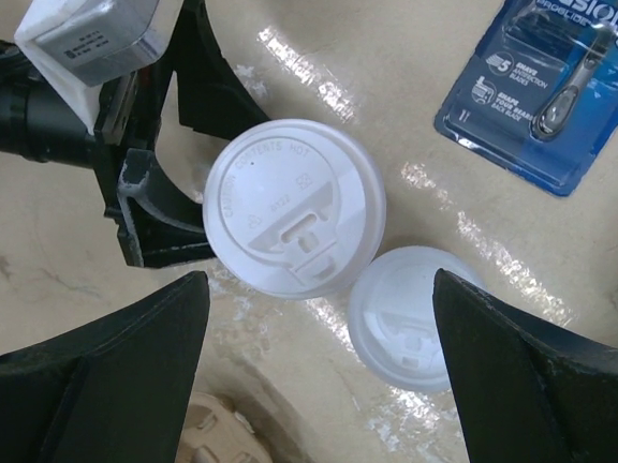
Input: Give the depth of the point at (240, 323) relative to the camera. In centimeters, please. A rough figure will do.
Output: The camera is 34 centimetres from the point at (240, 323).
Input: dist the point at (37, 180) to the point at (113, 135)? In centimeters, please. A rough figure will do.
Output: It comes to 24 centimetres.
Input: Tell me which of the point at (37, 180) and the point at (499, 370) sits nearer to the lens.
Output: Looks like the point at (499, 370).
